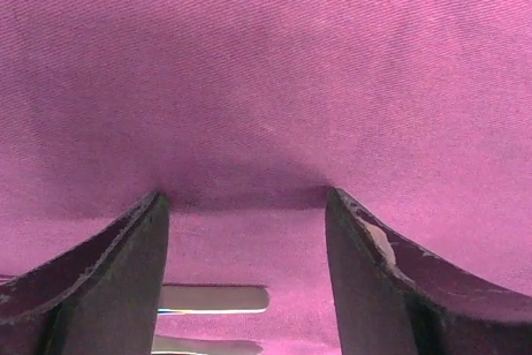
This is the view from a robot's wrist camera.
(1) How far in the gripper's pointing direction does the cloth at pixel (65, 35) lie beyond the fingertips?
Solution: 8 mm
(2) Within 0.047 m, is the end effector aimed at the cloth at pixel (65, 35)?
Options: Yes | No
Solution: No
